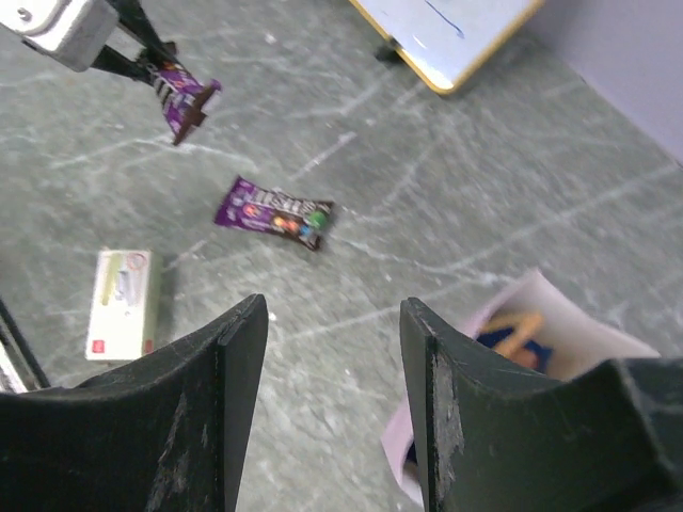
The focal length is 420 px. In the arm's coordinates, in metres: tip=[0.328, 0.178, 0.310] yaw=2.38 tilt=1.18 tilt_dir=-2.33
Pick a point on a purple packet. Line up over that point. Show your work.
Purple packet: pixel (250, 208)
Where the gripper would land: (352, 353)
Error right in the picture: about -0.112 m
Error up in the picture: about 0.153 m
Picture right, in the arm's axes = (cos(yaw), sin(yaw)) = (cos(2.38), sin(2.38)) = (-0.724, 0.690)
Picture up, in the arm's axes = (-sin(yaw), cos(yaw)) = (-0.690, -0.724)
Move = error right * picture right + error up * picture up = -0.112 * (-0.724, 0.690) + 0.153 * (-0.690, -0.724) = (-0.024, -0.188) m
Goal = tip + move = (0.328, 0.178) + (-0.024, -0.188) = (0.304, -0.010) m
Distance to move = sqrt((-0.024)^2 + (-0.188)^2) = 0.190 m
Already lined up (within 0.02 m)? 0.190 >= 0.02, so no
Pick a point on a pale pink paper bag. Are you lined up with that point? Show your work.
Pale pink paper bag: pixel (582, 341)
Where the gripper would land: (352, 353)
Error right in the picture: about 0.155 m
Error up in the picture: about -0.003 m
Picture right, in the arm's axes = (cos(yaw), sin(yaw)) = (cos(2.38), sin(2.38)) = (-0.724, 0.690)
Picture up, in the arm's axes = (-sin(yaw), cos(yaw)) = (-0.690, -0.724)
Move = error right * picture right + error up * picture up = 0.155 * (-0.724, 0.690) + (-0.003) * (-0.690, -0.724) = (-0.110, 0.109) m
Goal = tip + move = (0.328, 0.178) + (-0.110, 0.109) = (0.218, 0.287) m
Distance to move = sqrt((-0.110)^2 + 0.109^2) = 0.155 m
Lined up (within 0.02 m)? 0.155 >= 0.02, so no
